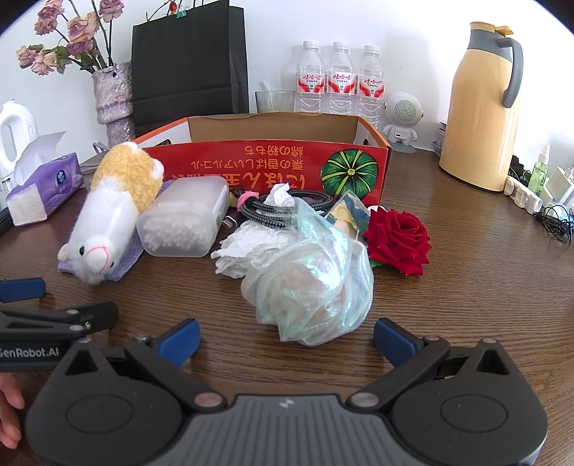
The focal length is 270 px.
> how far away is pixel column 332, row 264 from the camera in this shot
roughly 0.123 m
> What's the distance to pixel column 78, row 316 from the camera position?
roughly 0.099 m
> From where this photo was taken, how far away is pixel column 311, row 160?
roughly 0.251 m
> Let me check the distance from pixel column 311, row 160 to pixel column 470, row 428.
roughly 0.252 m
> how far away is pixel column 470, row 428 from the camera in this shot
roughly 0.037 m
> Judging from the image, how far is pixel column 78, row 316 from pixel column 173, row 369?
roughly 0.078 m
